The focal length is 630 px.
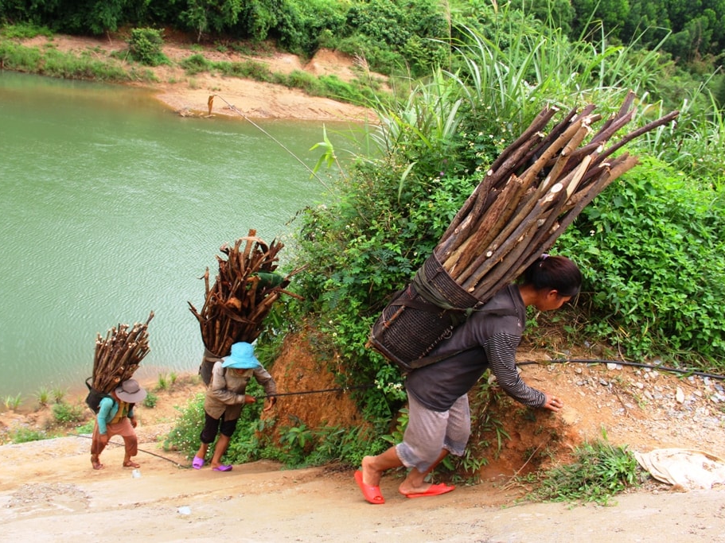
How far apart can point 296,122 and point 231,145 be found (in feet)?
18.6

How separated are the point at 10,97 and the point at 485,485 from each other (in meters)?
18.6

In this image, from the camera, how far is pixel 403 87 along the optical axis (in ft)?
18.7

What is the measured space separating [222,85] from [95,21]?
510 centimetres

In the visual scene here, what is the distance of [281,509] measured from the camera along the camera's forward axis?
115 inches

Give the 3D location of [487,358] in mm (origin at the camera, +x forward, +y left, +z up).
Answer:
(2483, -487, -342)

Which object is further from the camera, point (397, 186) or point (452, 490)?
point (397, 186)

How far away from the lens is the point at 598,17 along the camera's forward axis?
24.1 m

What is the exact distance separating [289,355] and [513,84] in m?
2.27

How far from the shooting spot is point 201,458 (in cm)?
423

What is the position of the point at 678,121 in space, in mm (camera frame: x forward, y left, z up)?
(5154, -2537, 1208)

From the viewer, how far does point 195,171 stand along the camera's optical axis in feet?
45.4

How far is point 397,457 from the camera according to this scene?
2784mm

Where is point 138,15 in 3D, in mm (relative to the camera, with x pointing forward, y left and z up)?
(23829, 8515, 9721)

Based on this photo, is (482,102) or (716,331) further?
(482,102)

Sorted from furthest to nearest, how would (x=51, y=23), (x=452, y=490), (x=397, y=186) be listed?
(x=51, y=23) > (x=397, y=186) > (x=452, y=490)

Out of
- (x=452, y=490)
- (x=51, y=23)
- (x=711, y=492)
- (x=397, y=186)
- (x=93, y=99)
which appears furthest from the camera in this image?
(x=51, y=23)

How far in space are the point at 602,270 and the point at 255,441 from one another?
95.1 inches

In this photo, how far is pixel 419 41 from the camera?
630 centimetres

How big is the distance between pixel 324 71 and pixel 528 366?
23396mm

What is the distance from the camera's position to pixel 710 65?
17.1m

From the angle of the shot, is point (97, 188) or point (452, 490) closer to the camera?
point (452, 490)

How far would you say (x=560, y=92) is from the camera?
4014 millimetres
